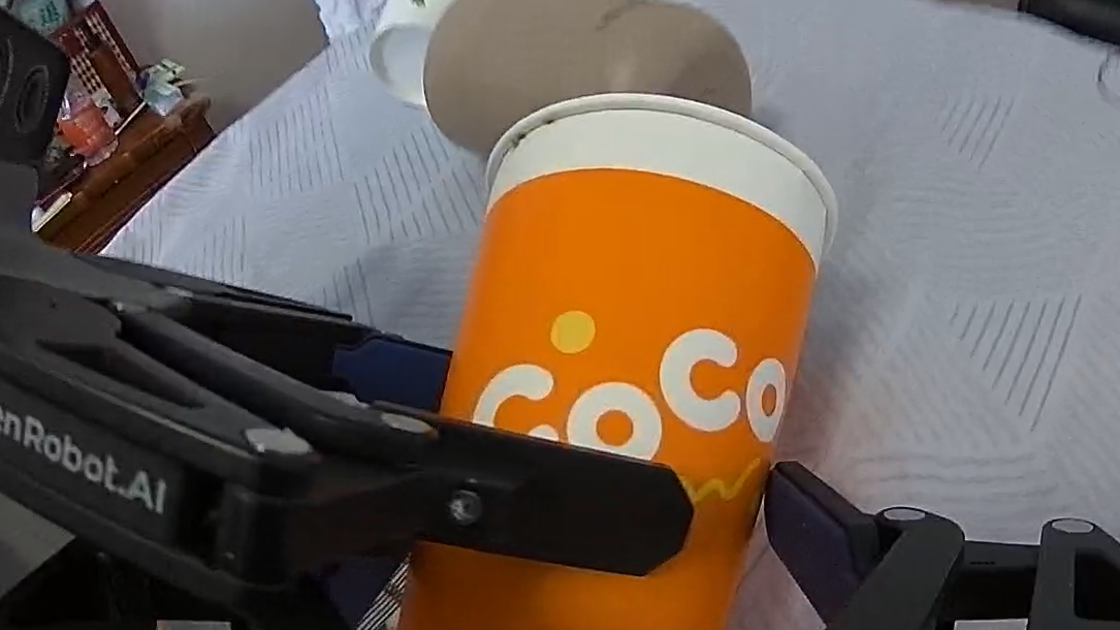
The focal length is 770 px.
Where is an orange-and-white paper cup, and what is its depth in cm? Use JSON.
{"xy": [631, 412], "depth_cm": 13.6}
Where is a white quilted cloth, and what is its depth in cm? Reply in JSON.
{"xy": [1042, 309], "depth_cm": 20.6}
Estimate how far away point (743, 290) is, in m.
0.147
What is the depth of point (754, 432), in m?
0.138
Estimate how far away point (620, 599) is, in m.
0.123
